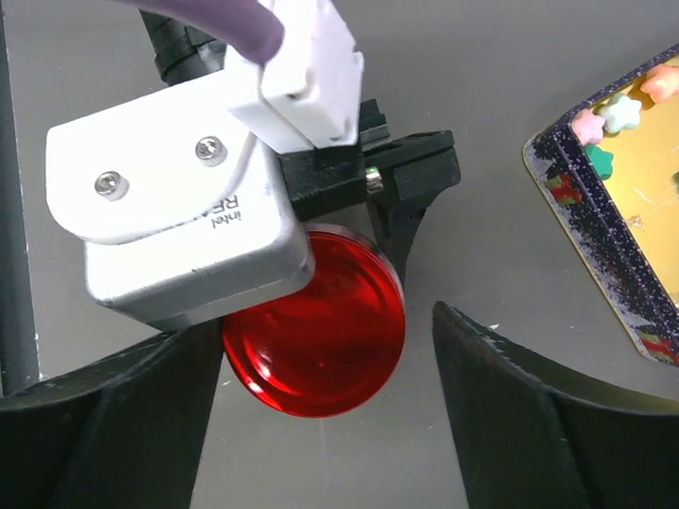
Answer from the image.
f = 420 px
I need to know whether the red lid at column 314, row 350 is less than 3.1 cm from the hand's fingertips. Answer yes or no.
yes
